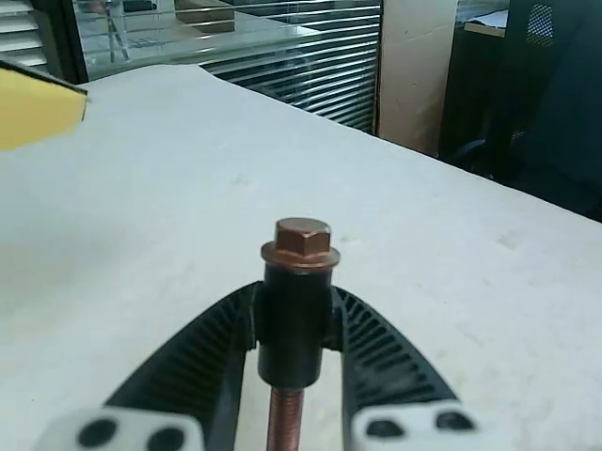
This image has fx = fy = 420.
The estimated depth of pixel (12, 233) from the camera is 32.6 cm.
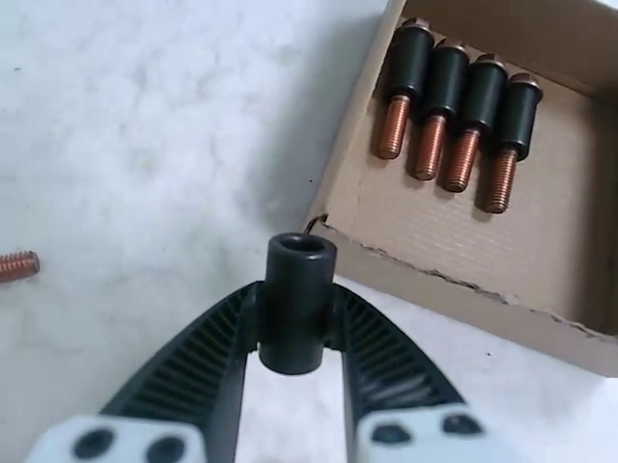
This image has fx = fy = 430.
The estimated depth of the sleeve @ (294, 333) from the camera is 12.3 cm.
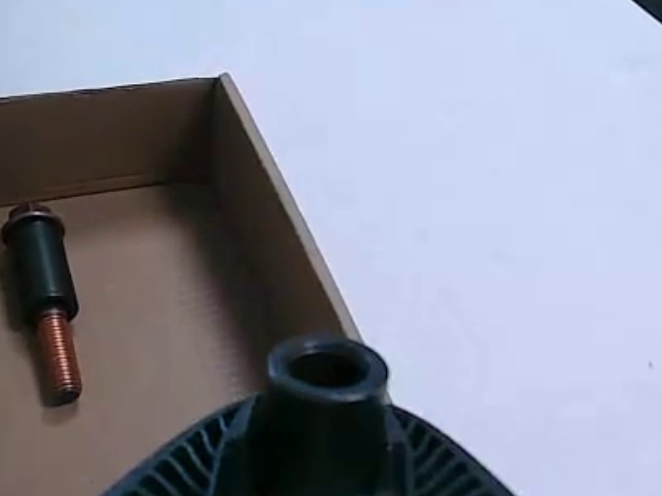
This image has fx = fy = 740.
The estimated depth of the upright sleeve @ (323, 473) from the camera is 11.7 cm.
